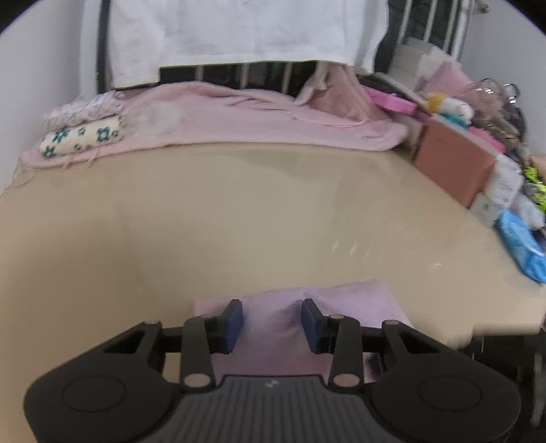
the spot at pixel (265, 28) compared to the spot at pixel (346, 240), nearer	The spot at pixel (346, 240)
3D distance between the spot at pixel (261, 353) and the spot at pixel (368, 235)	0.203 m
the spot at pixel (101, 110) vs the spot at pixel (416, 423) closest	The spot at pixel (416, 423)
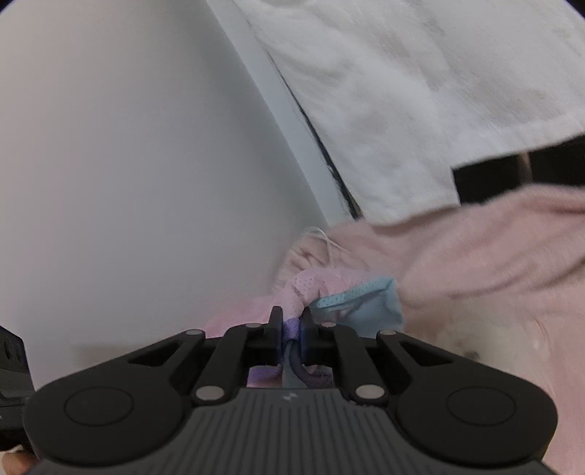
the spot at pixel (450, 254) compared to the spot at pixel (201, 122), nearer	The spot at pixel (450, 254)
3D distance between the spot at pixel (201, 122) and the spot at pixel (256, 175)	0.135 m
the spot at pixel (256, 175) vs the spot at pixel (299, 48) closest	The spot at pixel (299, 48)
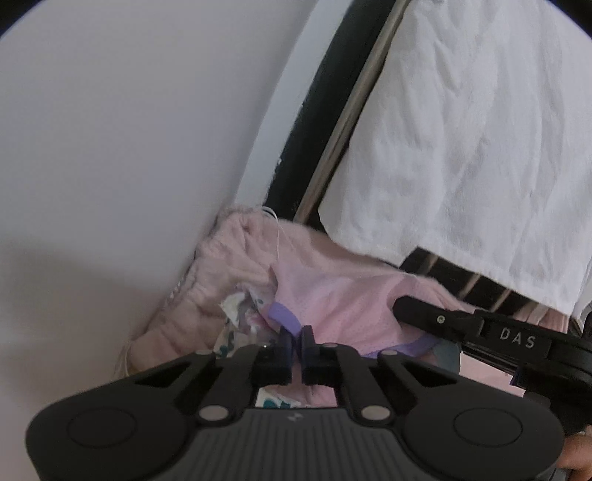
the spot at pixel (330, 149) compared to the spot at pixel (384, 168), nearer	The spot at pixel (384, 168)
3D distance between the spot at pixel (177, 94) and the spot at pixel (330, 149)	0.280 m
the spot at pixel (117, 162) vs the spot at pixel (513, 273) closest	The spot at pixel (117, 162)
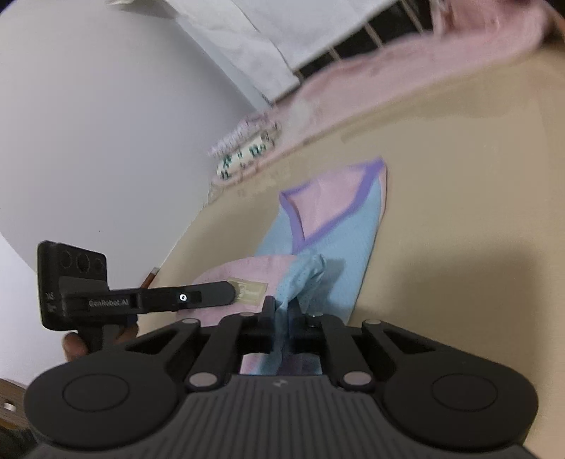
the spot at pixel (360, 21) compared to the spot at pixel (496, 355), nearer	The spot at pixel (496, 355)
3D distance between the spot at pixel (308, 21) and the spot at pixel (360, 21)	0.141 m
the spot at pixel (331, 215) vs the spot at pixel (130, 75) closest	The spot at pixel (331, 215)
